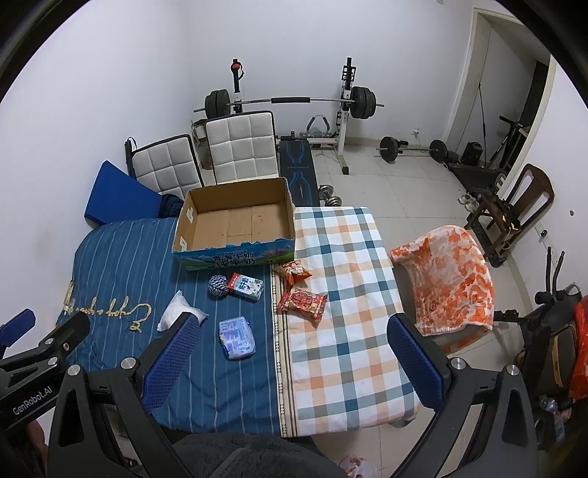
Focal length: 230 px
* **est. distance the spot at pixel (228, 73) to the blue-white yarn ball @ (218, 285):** 7.5 feet
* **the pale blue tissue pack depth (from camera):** 1.9 feet
